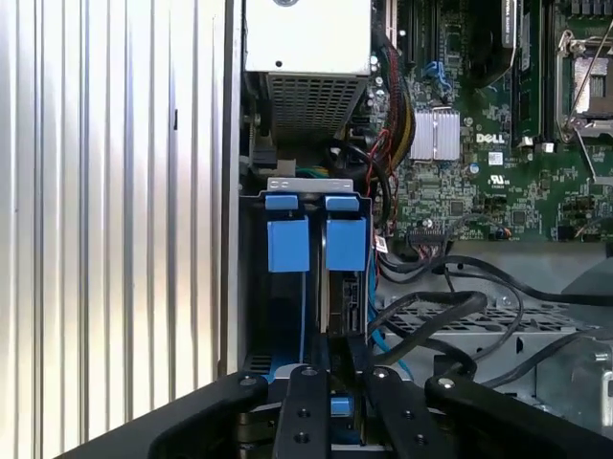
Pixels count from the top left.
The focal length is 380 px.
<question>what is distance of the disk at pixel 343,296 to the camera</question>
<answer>around 0.200 meters</answer>
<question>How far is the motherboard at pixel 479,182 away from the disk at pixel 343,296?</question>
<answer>around 0.209 meters</answer>
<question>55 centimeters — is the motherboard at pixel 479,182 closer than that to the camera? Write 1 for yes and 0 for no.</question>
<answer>1</answer>
